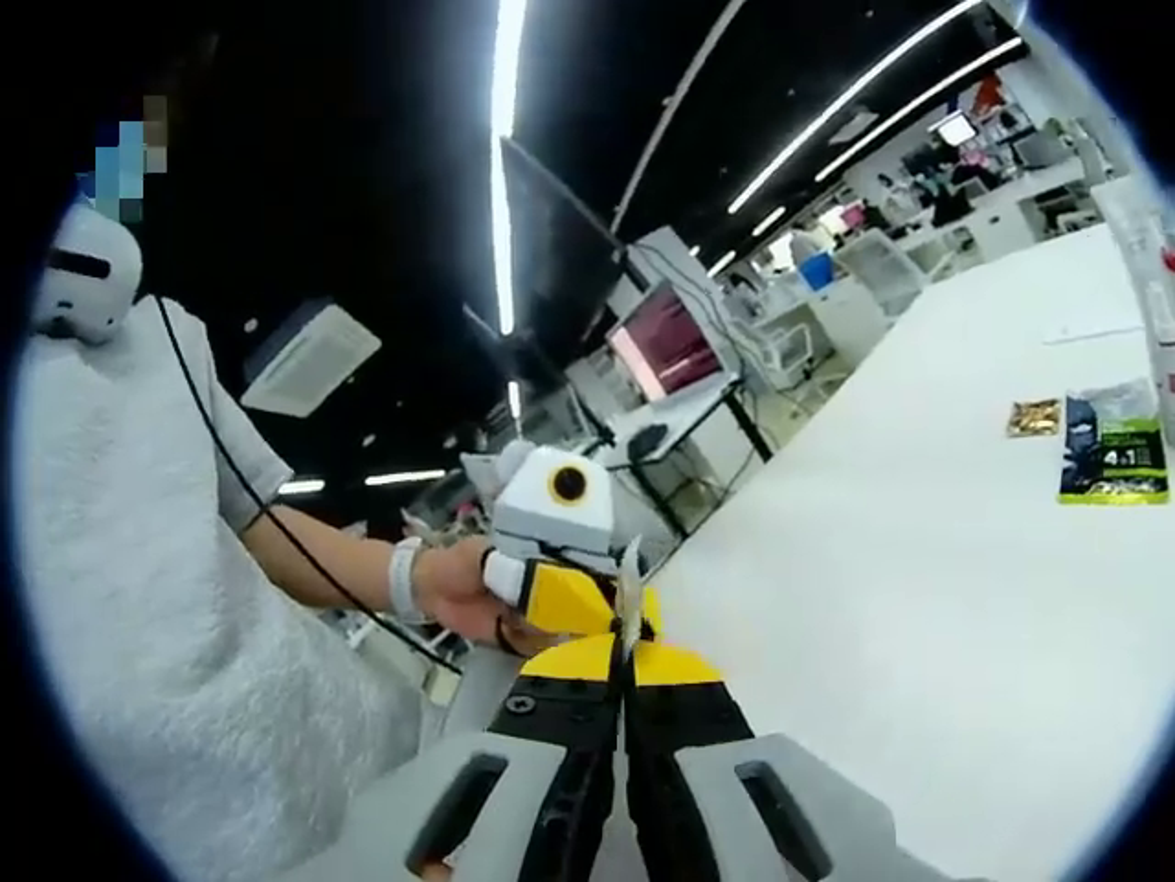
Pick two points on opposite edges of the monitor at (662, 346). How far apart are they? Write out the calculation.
Physical span ≈ 20.5 cm
Edge pixels: (636, 309), (689, 384)
Span in pixels = √((689 − 636)² + (384 − 309)²) = 92 px
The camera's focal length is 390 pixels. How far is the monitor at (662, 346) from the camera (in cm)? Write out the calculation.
Distance = focal length × physical span ÷ span in pixels = 390 × 20.5 ÷ 92 = 86.9 cm
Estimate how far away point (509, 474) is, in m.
0.260
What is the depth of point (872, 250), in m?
1.338
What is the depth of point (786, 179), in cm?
412.2
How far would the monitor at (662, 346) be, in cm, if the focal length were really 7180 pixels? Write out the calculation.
Distance = focal length × physical span ÷ span in pixels = 7180 × 20.5 ÷ 92 = 1599.9 cm
